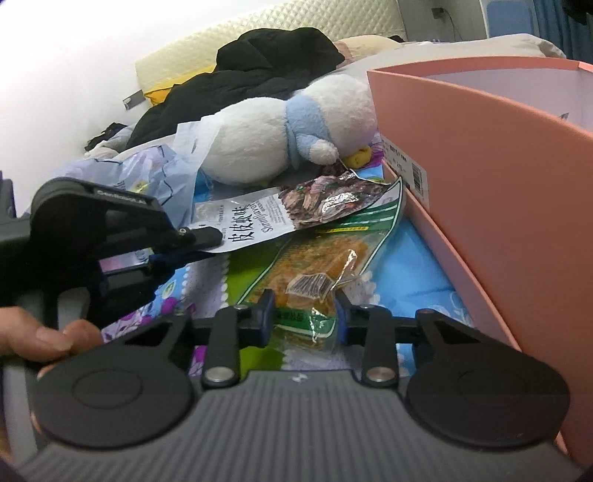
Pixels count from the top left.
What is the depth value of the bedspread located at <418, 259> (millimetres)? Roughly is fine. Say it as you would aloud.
One hundred seventy-four millimetres
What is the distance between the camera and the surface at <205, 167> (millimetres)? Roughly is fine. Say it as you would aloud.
Two hundred ninety-two millimetres
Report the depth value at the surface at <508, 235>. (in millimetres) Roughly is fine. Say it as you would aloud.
Eighty-three millimetres
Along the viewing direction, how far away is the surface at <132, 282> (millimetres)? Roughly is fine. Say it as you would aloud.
One hundred seventy millimetres
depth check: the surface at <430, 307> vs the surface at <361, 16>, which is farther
The surface at <361, 16>
